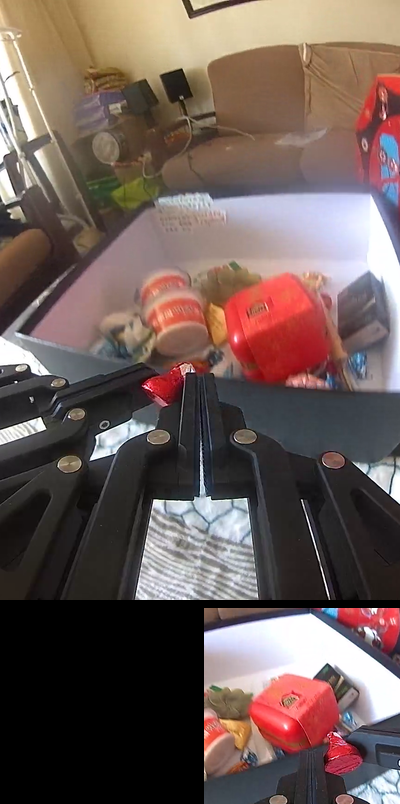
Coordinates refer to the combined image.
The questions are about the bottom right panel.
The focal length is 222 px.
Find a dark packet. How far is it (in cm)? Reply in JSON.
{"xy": [340, 685], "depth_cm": 29.9}
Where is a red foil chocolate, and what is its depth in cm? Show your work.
Pixel: (341, 757)
Edges: (326, 752), (362, 757)
Size in the image = √((362 - 326)² + (757 - 752)²) = 36 px
Physical size ≈ 1.8 cm
Distance = focal length × physical size / size in the image = 222 × 1.8 / 36 = 11.1 cm
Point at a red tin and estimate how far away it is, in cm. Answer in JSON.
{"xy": [293, 711], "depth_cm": 20.4}
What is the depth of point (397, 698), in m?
0.229
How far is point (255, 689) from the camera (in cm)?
36.6
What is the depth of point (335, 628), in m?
0.301
